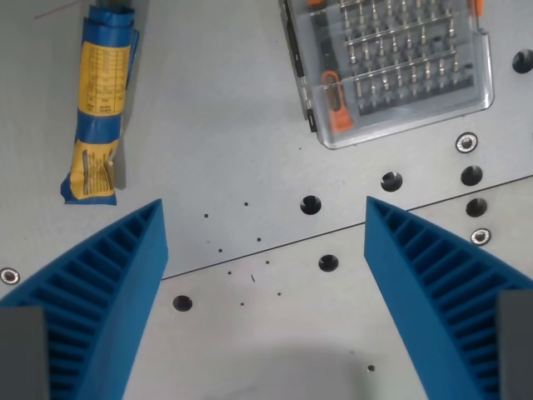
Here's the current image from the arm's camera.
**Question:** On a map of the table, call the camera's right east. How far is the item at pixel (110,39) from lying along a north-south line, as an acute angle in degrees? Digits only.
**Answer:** 16

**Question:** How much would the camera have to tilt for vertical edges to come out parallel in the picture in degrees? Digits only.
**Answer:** 65

